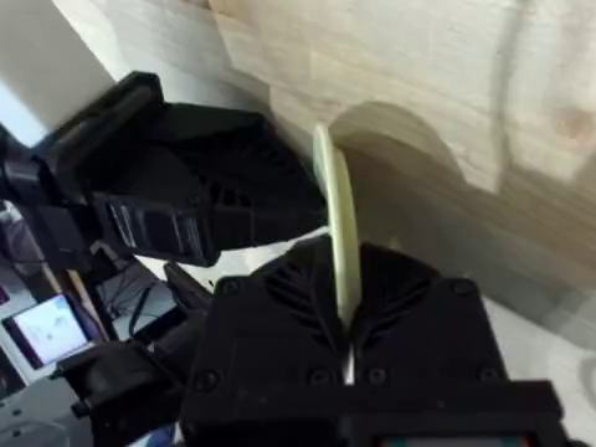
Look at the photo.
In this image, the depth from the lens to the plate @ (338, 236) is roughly 15.9 cm.
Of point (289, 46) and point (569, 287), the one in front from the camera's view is point (569, 287).
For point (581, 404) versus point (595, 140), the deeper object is point (581, 404).
